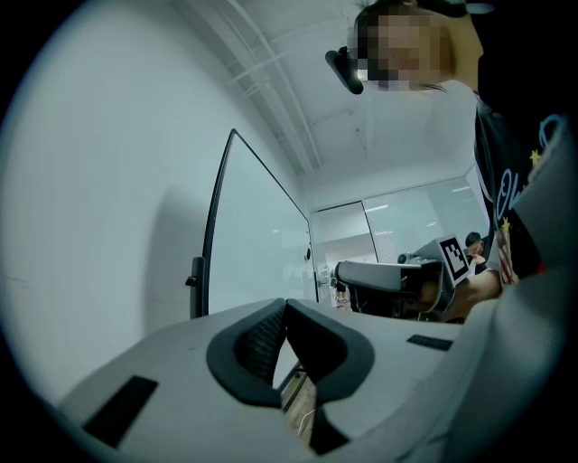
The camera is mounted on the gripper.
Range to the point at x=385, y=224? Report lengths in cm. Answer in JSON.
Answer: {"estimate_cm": 207.5}
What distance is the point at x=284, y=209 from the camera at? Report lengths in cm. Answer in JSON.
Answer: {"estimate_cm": 83.3}
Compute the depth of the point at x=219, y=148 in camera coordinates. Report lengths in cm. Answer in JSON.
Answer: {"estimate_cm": 81.4}
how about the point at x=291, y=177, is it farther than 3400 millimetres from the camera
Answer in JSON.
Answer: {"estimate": false}
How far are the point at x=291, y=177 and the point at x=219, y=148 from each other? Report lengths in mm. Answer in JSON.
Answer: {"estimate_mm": 1766}
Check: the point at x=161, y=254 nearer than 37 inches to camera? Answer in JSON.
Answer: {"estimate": true}
